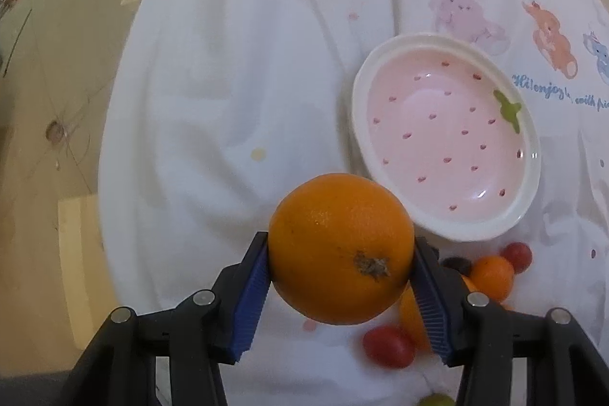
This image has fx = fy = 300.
[request] If a photographer sorted just the big orange at <339, 234> and the red tomato at <387, 345> into near and far layers, would the red tomato at <387, 345> go in the background or the foreground?
[reply] the background
[request] With depth measured from the camera, does `depth(the red tomato at <387, 345>) > depth(the big orange at <339, 234>)` hold?
[reply] yes
[request] Suppose the image is cut in two down the middle and only the left piece is saved. Is the pink strawberry-pattern bowl at <443, 127> in the saved piece?
[reply] no
